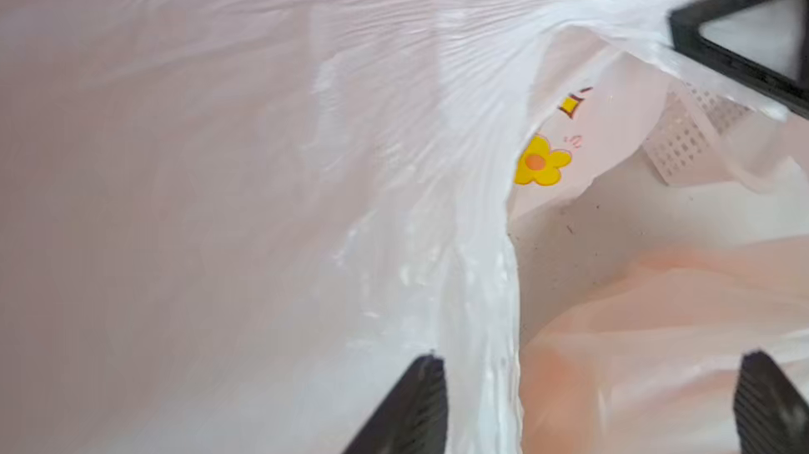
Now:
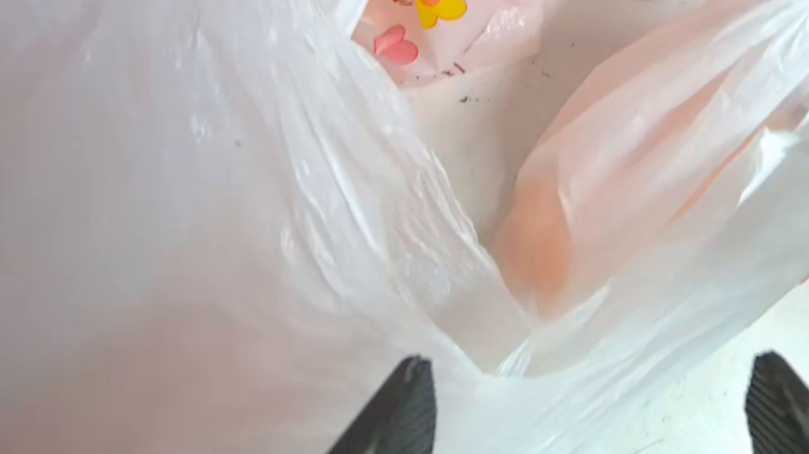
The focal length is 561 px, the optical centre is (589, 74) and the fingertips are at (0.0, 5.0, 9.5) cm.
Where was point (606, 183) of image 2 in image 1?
[644, 406]
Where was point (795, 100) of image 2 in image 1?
out of view
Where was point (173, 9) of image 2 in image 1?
[430, 214]
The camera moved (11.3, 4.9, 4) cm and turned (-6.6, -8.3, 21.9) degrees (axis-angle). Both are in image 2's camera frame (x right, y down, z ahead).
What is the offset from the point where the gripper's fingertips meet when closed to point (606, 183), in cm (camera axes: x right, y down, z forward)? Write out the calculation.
In image 1: (644, 406)
Lens distortion: small
Without the rotation = (644, 406) rotated by (6.6, 8.3, -21.9) degrees = (828, 278)
Parallax in x = 828 - 606 = 222 px
Pixels from centre = 828 - 589 = 239 px
Depth = (focal length * move right - pixels from centre * move ahead) / parallax = (561 * 11.3 - 239 * 4) / 222 = (6339.3 - 956) / 222 = 5383.3 / 222 = 24.2 cm
Right of the camera ≈ 0.8 cm
Down from the camera ≈ 4.4 cm
From the fingertips = (right, down, depth) - fingertips = (0.8, 4.4, 24.2) - (0.0, 5.0, 9.5) = (0.8, -0.6, 14.7) cm
Is that point where the fingertips would close? no
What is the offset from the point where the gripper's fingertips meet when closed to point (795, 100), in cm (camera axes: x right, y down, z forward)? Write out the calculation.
In image 1: out of view, so can't triangulate
Depth by eye ≈ 19.9 cm
Right of the camera = (x - centre x) * depth / focal length = (795 - 589) * 19.9 / 561 = 7.3 cm
Down from the camera = (y - centre y) * depth / focal length = (100 - 74) * 19.9 / 561 = 0.9 cm
From the fingertips = (right, down, depth) - fingertips = (7.3, 0.9, 19.9) - (0.0, 5.0, 9.5) = (7.3, -4.1, 10.4) cm
Is that point where the fingertips would close? no
